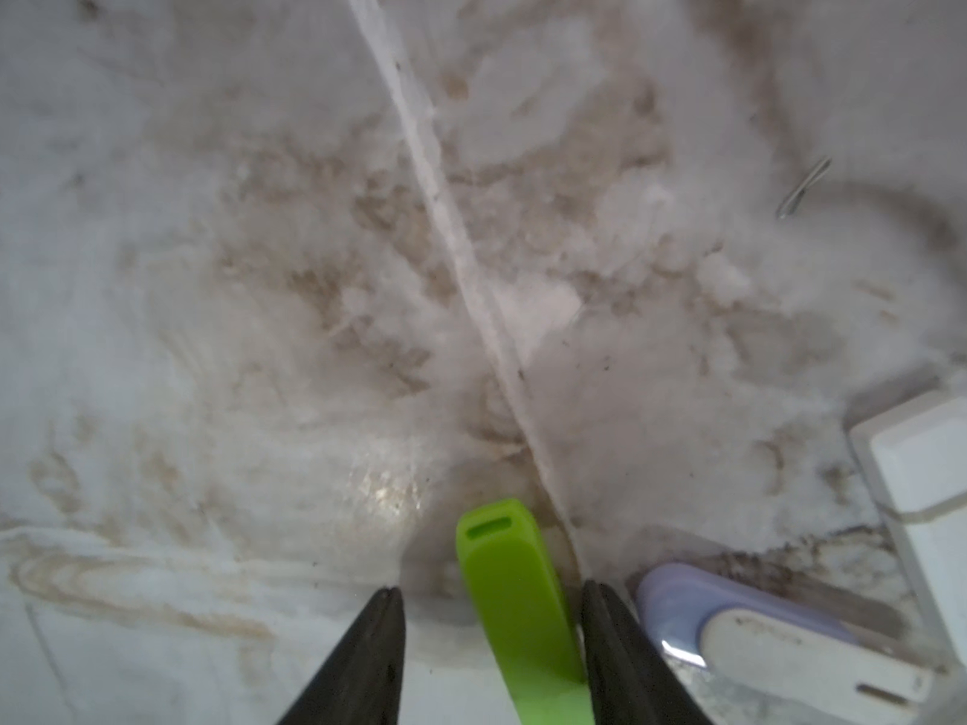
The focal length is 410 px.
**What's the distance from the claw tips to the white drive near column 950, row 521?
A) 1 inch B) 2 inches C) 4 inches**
C

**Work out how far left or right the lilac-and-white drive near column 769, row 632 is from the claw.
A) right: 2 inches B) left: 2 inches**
A

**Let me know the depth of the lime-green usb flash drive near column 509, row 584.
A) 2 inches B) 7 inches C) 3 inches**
C

